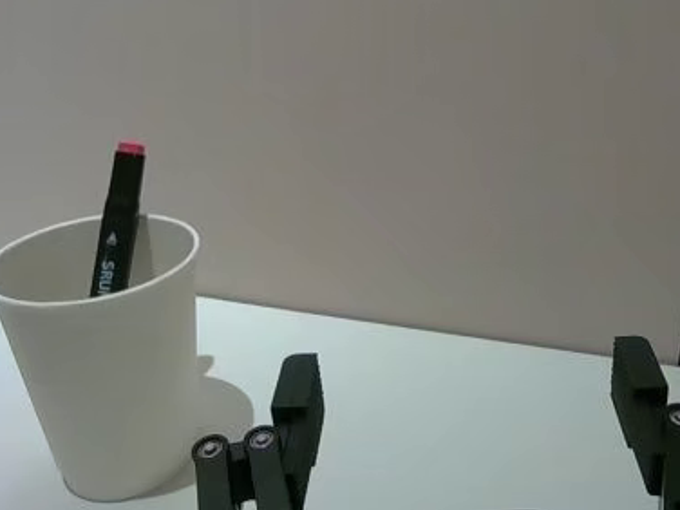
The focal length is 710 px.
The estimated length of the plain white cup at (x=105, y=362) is 13 centimetres.
